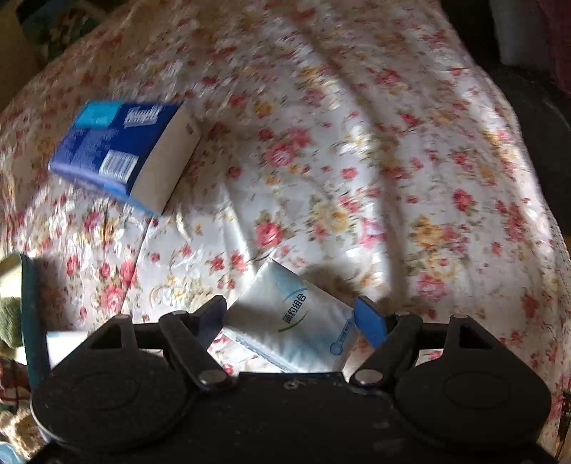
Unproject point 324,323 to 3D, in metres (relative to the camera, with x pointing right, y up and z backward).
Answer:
(0.015, -0.043, -0.126)

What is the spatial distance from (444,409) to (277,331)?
92mm

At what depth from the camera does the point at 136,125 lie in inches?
7.40

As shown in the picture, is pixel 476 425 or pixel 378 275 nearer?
pixel 476 425

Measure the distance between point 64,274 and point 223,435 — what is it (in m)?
0.294

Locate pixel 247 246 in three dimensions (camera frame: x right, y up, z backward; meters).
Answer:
(-0.035, -0.008, -0.208)

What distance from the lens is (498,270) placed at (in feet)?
0.582

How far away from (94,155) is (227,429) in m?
0.243

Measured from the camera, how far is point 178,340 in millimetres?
73

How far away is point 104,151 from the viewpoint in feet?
0.597

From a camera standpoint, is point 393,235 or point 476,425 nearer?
point 476,425

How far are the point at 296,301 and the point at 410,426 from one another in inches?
3.70

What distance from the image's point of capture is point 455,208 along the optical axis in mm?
204

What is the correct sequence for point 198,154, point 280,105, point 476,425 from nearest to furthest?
point 476,425
point 198,154
point 280,105

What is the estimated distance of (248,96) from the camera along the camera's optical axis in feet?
0.912

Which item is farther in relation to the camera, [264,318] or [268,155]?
[268,155]

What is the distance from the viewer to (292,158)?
0.238 m

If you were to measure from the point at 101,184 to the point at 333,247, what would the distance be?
200mm

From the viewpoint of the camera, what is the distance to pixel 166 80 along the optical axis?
0.308m

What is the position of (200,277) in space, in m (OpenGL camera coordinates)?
(-0.074, -0.034, -0.205)

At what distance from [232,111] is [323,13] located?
1.050 ft

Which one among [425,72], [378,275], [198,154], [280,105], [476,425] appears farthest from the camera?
[425,72]

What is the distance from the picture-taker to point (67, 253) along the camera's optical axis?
0.217m
